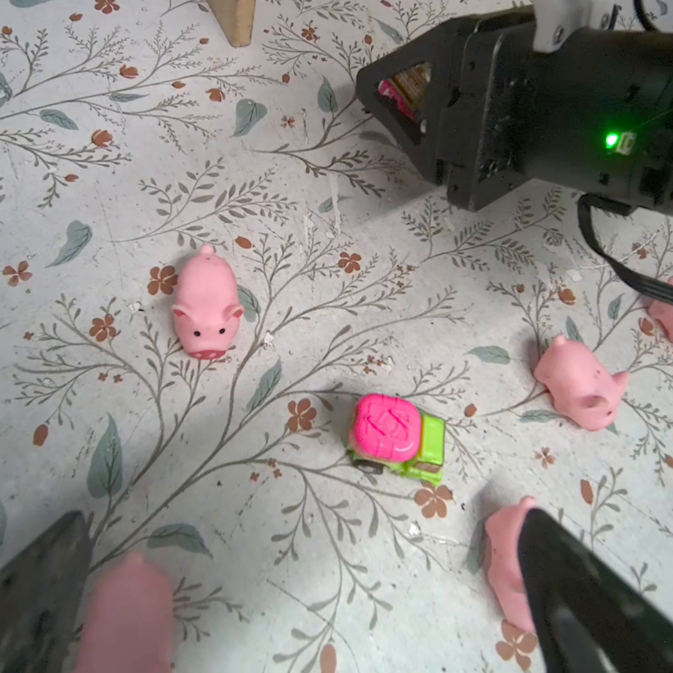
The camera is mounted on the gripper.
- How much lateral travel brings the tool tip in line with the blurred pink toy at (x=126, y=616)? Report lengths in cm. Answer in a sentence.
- I need to move sideways to line up with the blurred pink toy at (x=126, y=616), and the move is 6.0 cm left.
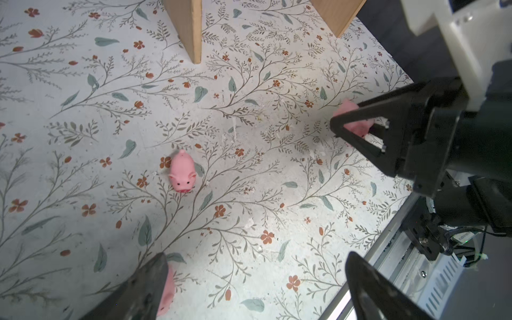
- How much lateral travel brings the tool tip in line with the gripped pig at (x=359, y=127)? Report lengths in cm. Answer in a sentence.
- I need to move sideways to line up with the gripped pig at (x=359, y=127), and the move is 11.6 cm right.
